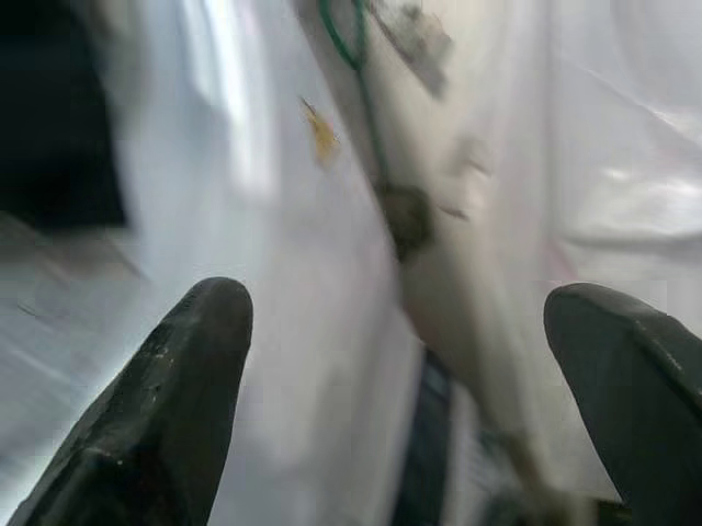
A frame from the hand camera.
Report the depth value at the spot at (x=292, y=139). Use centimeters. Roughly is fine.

Close to 27 cm.

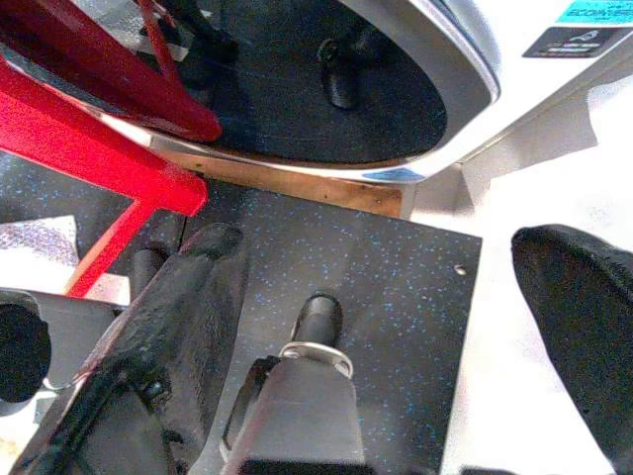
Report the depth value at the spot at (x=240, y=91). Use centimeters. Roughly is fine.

Close to 59 cm.

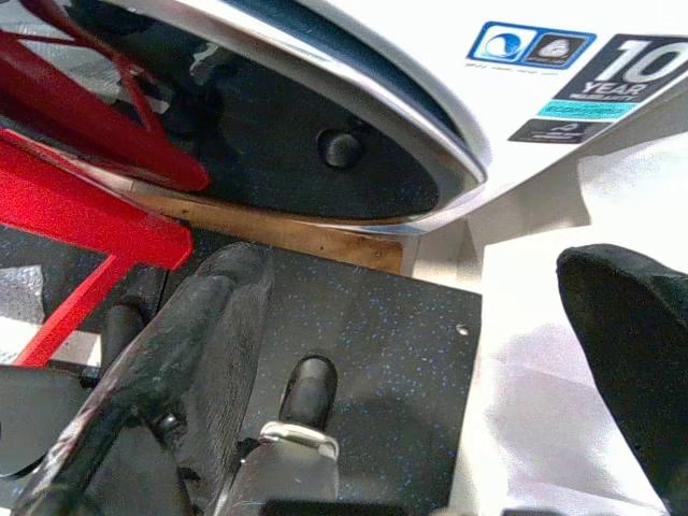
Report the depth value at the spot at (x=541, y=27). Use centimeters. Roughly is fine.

Close to 17 cm.

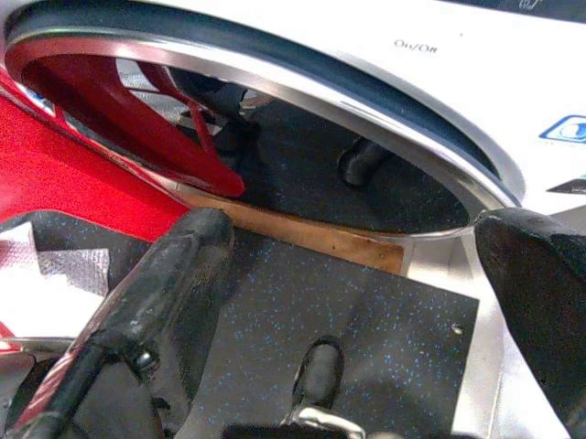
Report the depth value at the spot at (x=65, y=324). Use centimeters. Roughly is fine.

Close to 66 cm.

